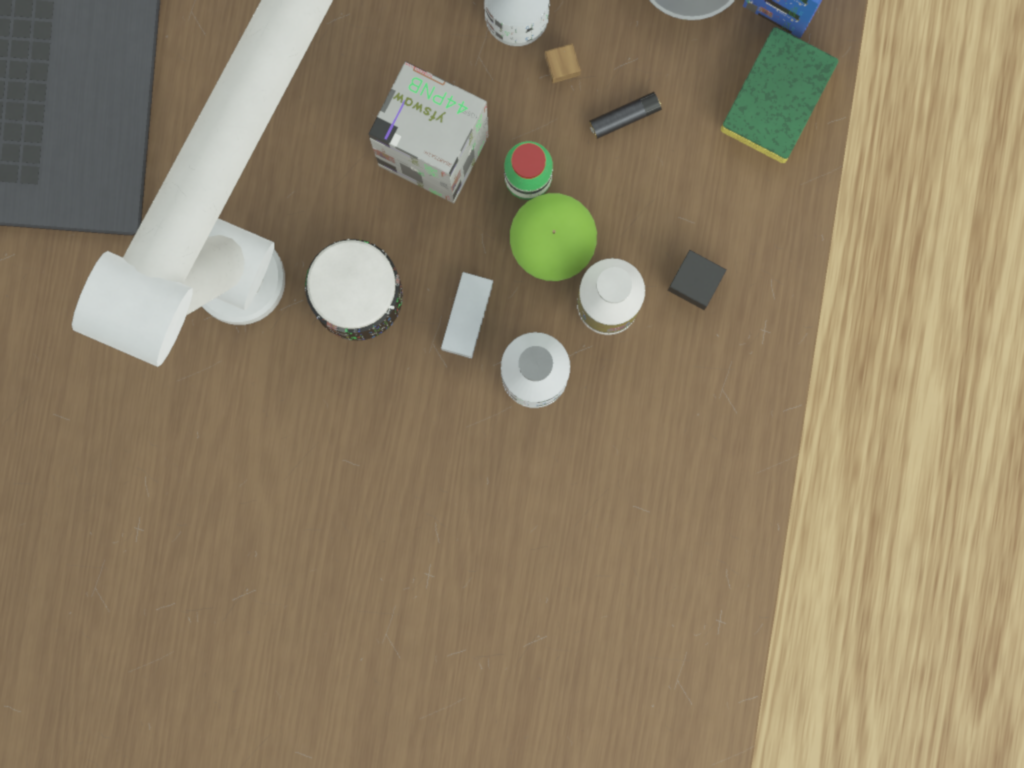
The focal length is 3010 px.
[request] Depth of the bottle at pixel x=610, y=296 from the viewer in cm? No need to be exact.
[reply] ~256 centimeters.
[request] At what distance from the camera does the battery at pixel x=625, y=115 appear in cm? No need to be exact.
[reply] ~273 centimeters.
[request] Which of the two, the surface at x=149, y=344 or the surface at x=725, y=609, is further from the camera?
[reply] The surface at x=725, y=609.
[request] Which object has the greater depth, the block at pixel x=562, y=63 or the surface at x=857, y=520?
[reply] The surface at x=857, y=520.
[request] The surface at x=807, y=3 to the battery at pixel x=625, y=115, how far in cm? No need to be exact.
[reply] ~21 centimeters.
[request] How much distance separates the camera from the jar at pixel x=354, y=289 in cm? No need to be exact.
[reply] ~263 centimeters.
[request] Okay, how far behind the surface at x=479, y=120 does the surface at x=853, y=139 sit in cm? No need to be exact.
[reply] ~112 centimeters.
